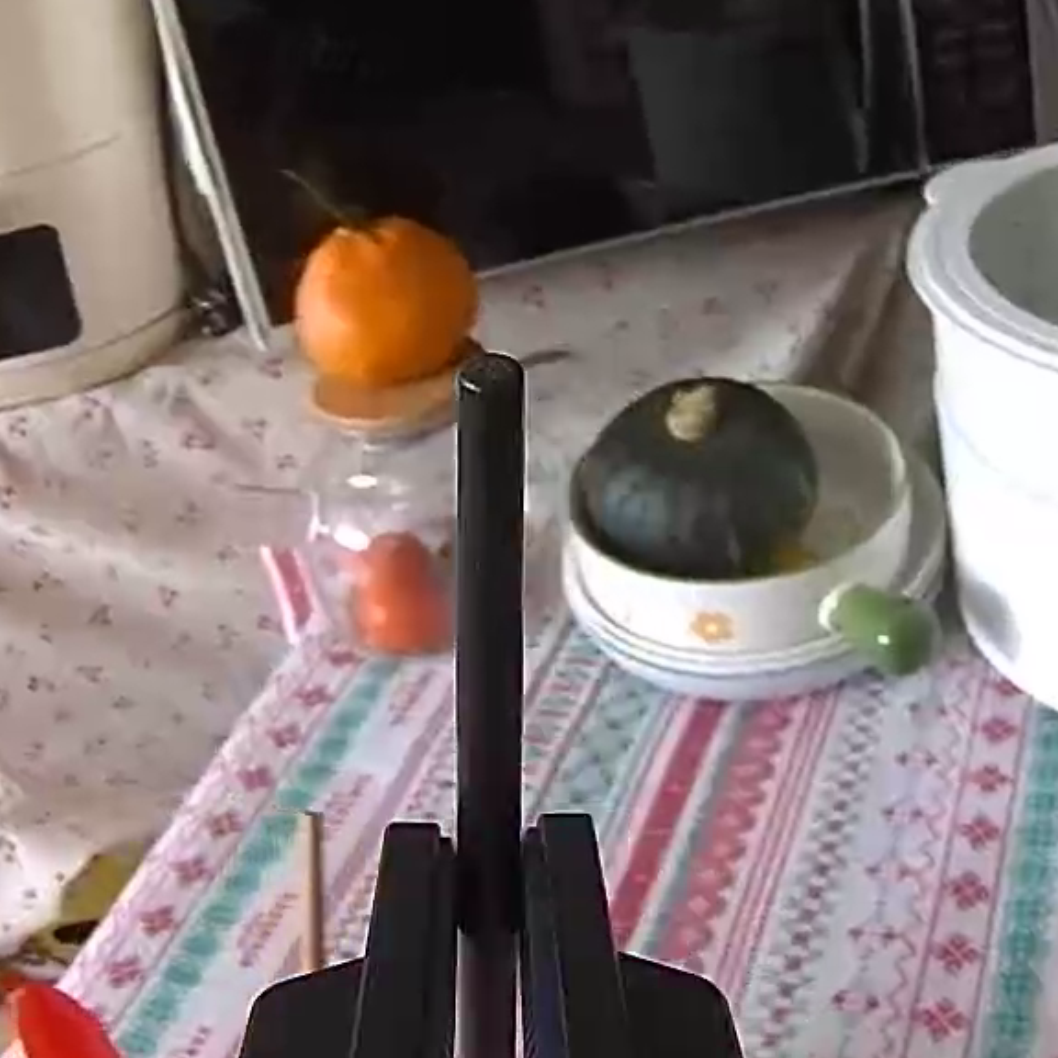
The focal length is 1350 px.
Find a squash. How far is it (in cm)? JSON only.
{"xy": [700, 485], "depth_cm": 56.8}
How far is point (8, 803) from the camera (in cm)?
83.1
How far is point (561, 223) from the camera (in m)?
0.73
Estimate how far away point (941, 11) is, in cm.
68.9
